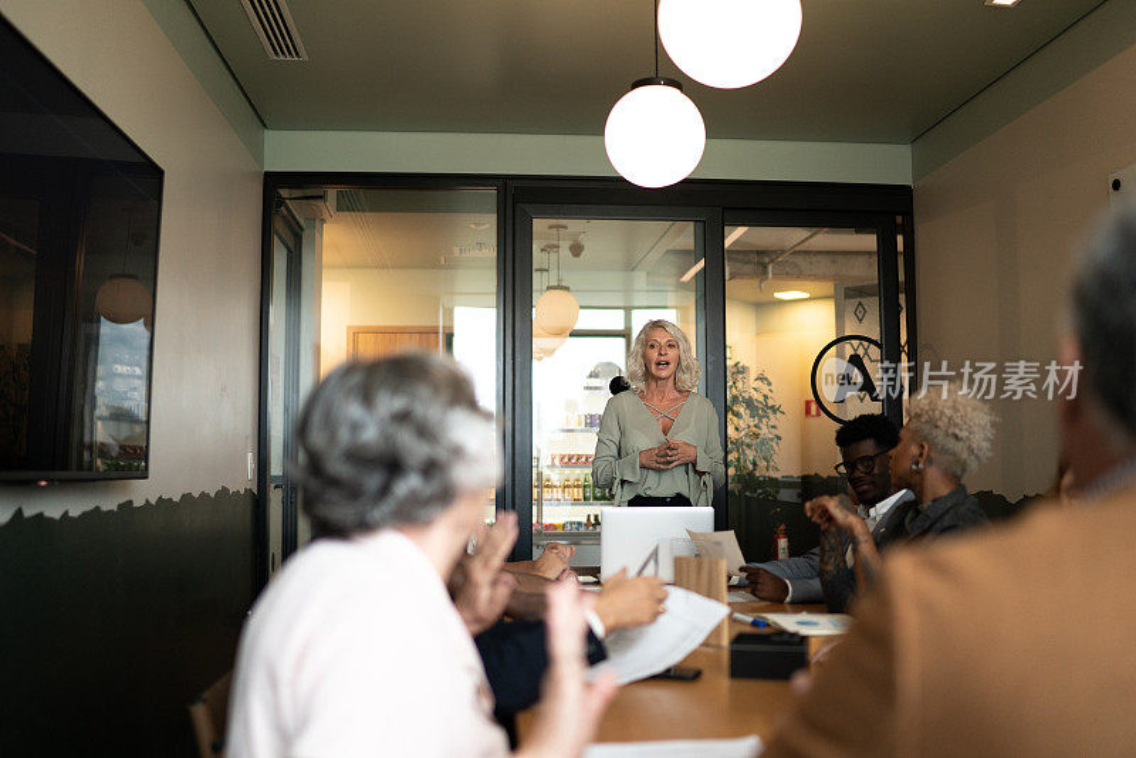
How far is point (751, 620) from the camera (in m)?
2.29
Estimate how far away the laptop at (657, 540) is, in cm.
261.7
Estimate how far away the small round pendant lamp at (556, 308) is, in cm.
485.2
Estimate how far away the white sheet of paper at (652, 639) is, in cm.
172.1
